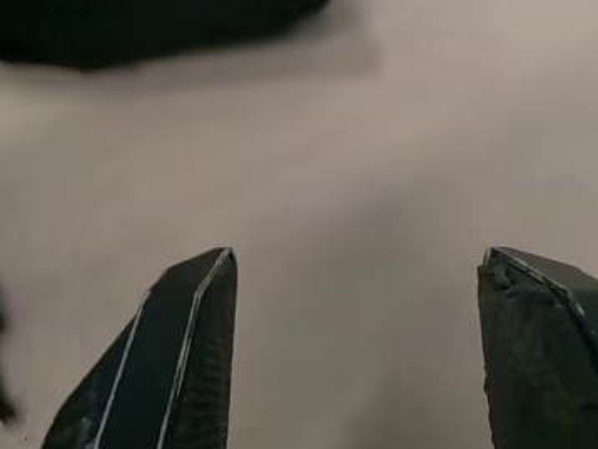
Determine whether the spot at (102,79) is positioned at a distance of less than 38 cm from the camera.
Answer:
Yes.
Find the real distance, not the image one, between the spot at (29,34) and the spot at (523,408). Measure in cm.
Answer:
19.9
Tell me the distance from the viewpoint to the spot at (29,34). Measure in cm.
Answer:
21.6
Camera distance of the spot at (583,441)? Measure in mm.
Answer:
67
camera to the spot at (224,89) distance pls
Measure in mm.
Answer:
209
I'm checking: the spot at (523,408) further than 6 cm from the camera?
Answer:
Yes.
